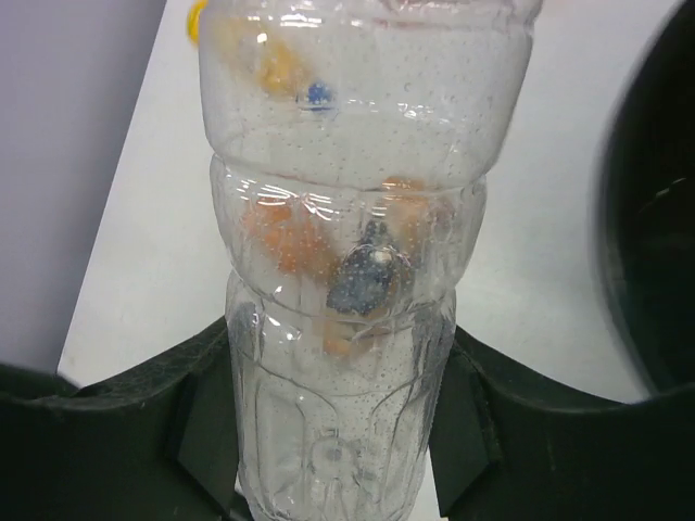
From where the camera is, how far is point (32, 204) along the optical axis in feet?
2.052

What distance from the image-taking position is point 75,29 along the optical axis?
0.623 metres

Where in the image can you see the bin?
(652, 217)

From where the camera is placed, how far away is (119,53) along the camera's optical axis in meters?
0.685

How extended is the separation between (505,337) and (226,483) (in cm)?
33.8

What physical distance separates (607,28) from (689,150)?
0.180 metres

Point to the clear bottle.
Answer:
[358,272]

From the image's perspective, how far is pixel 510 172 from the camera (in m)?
0.410

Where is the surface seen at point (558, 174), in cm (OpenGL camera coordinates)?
(19.6, 7.8, -39.1)

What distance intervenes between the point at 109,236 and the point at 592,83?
664 millimetres

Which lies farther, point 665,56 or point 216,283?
point 216,283

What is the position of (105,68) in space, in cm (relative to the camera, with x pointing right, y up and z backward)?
(-38.1, 30.3, -67.2)

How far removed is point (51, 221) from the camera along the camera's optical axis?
654 mm

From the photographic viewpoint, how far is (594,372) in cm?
35.8

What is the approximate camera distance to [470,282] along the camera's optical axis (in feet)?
1.353

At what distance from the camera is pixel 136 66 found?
71.2cm

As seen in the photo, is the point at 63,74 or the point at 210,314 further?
the point at 63,74

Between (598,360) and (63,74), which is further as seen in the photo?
(63,74)
